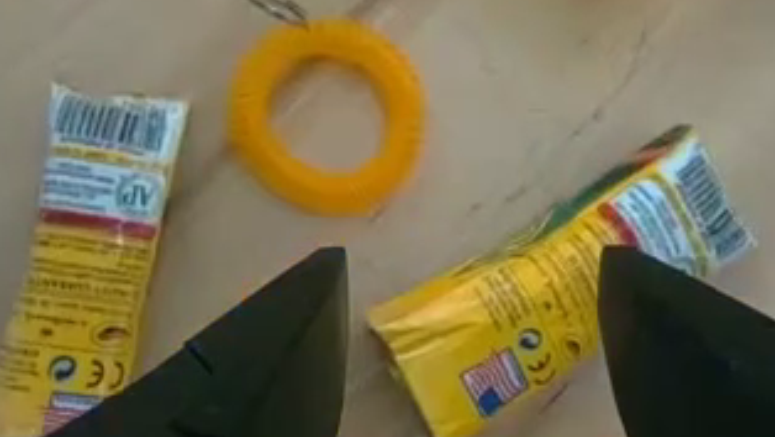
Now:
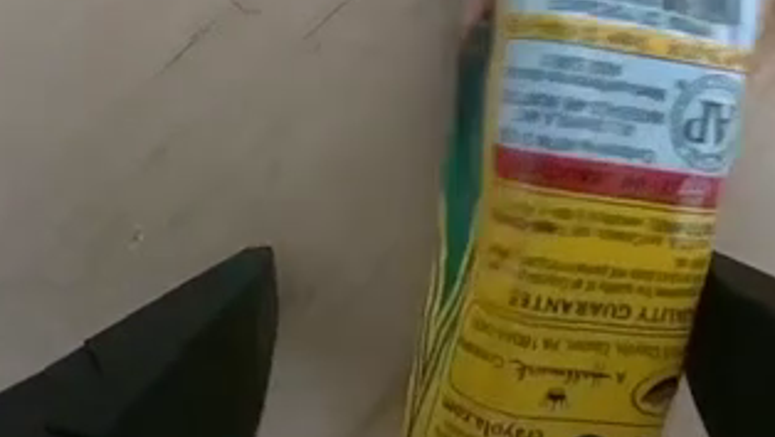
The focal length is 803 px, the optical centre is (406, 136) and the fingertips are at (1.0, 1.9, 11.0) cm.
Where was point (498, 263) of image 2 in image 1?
[26, 265]
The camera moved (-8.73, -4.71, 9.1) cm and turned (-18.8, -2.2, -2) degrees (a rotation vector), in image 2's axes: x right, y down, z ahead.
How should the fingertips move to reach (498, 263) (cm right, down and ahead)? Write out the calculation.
Match in image 1: (26, 265)
Lens distortion: small
Corrected for the turn = (26, 265) rotated by (18.8, 2.2, 2) degrees = (62, -14)
Shift in x = 62 - 498 = -436 px
Pixels from centre = 62 - 406 = -344 px
Depth = (focal length · move right - pixels from centre · move ahead) / shift = (803 · (-8.73) - (-344) · 9.1) / (-436) = (-7010.19 - (-3130.4)) / (-436) = -3879.79 / (-436) = 8.9 cm
Right of the camera = (x - centre x) · depth / focal length = (498 - 406) · 8.9 / 803 = 1.0 cm
Down from the camera = (y - centre y) · depth / focal length = (263 - 136) · 8.9 / 803 = 1.4 cm
Offset = (right, down, depth) - fingertips = (1.0, 1.4, 8.9) - (1.0, 1.9, 11.0) = (0.0, -0.5, -2.1) cm
Between the fingers? maybe
